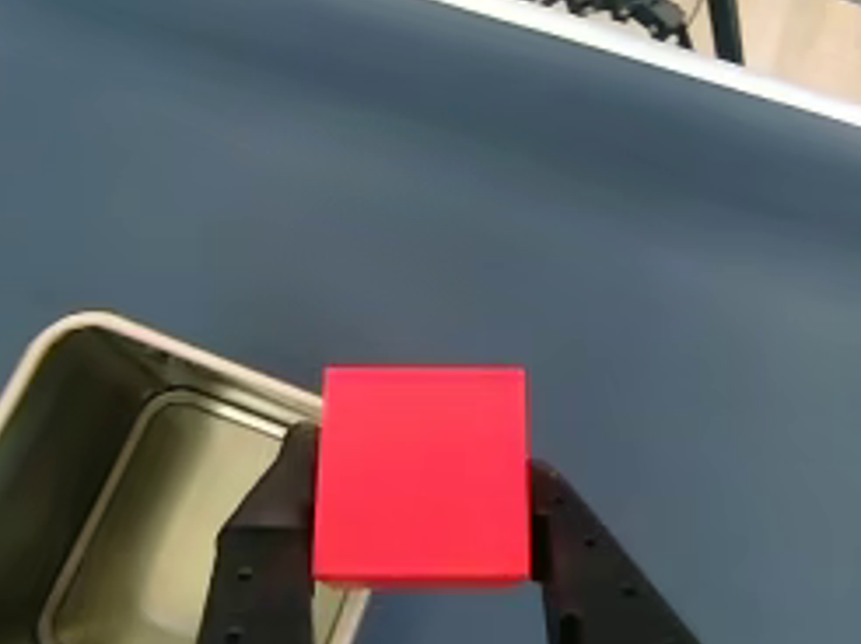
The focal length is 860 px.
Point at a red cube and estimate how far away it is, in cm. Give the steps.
Location: (425, 474)
Edges: (421, 369), (421, 586)
Span in the image = 586 - 369 = 217 px
Real span: about 3.2 cm
Depth = focal length * real span / span in the image = 860 * 3.2 / 217 = 12.7 cm
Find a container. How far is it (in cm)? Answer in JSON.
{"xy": [26, 568], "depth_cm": 21.0}
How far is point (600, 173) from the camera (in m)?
0.29
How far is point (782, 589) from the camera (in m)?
0.25
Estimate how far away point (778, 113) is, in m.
0.30
